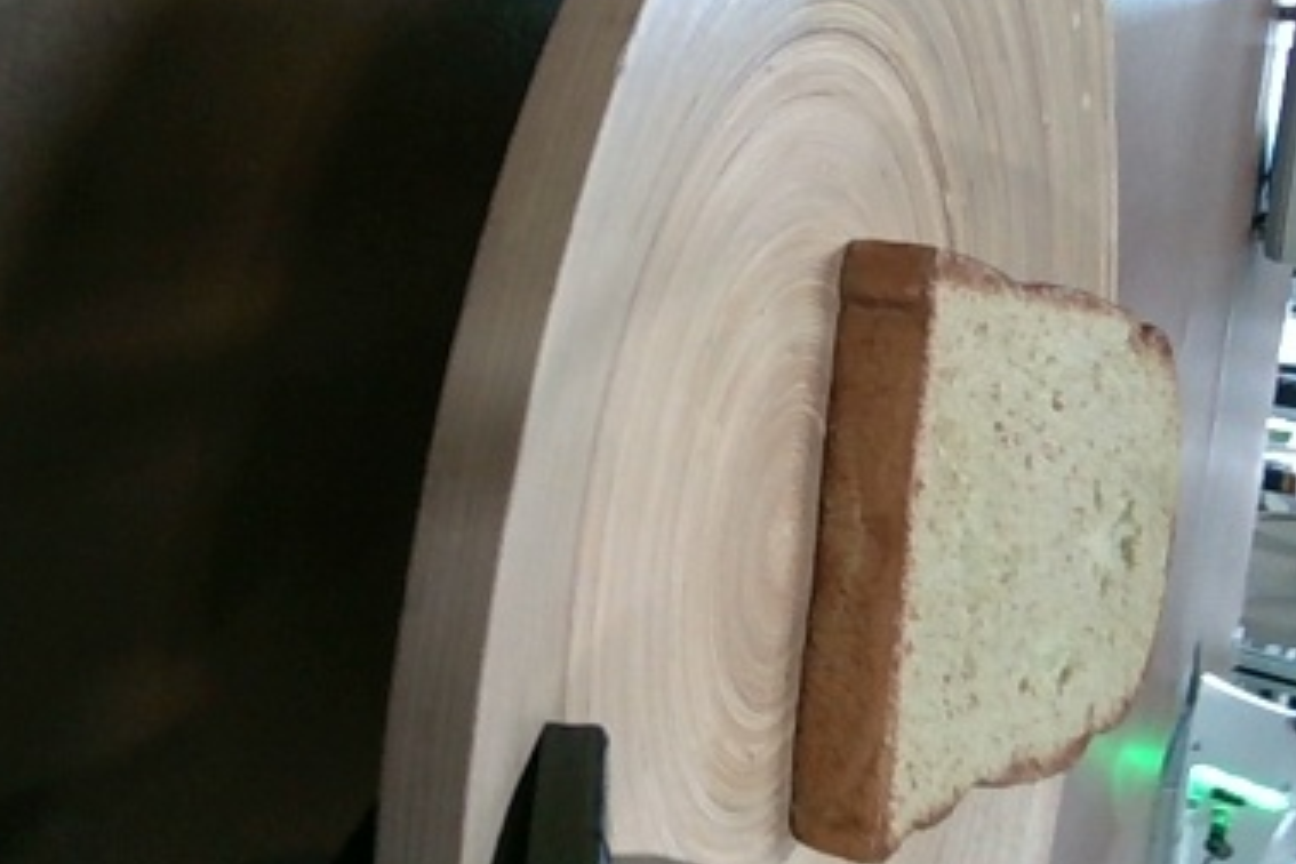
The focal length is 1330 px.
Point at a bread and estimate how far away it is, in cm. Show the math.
Position in the image: (1002, 430)
Edges: (967, 791), (1018, 286)
Span in the image = sqrt((1018 - 967)**2 + (791 - 286)**2) = 508 px
Physical span ~ 10.2 cm
Depth = focal length * physical span / span in the image = 1330 * 10.2 / 508 = 26.7 cm
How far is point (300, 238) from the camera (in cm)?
14.7
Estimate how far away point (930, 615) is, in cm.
25.0
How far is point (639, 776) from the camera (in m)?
0.19
